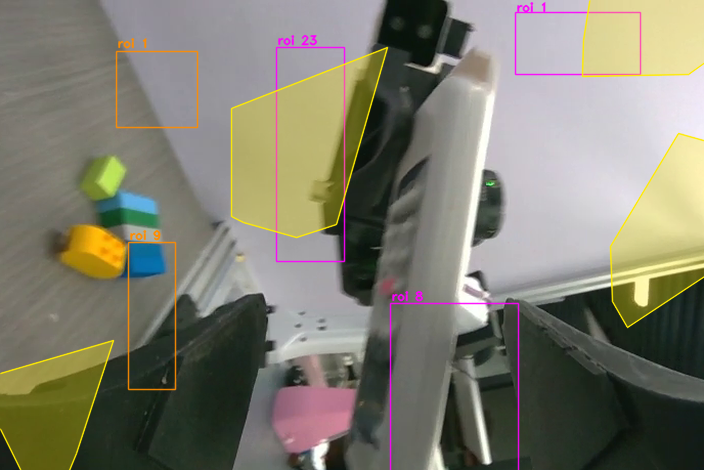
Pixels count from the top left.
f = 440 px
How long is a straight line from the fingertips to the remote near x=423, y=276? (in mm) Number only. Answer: 30
